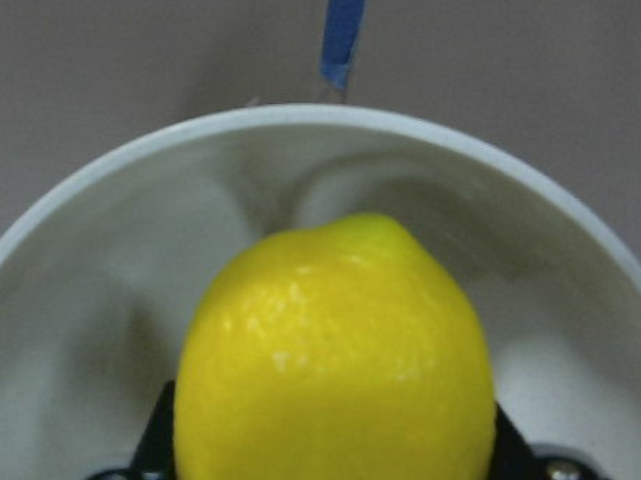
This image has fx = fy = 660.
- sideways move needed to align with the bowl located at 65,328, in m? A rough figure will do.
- For the bowl located at 65,328: 0.06 m to the left.
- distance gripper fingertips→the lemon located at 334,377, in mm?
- Something like 54 mm.
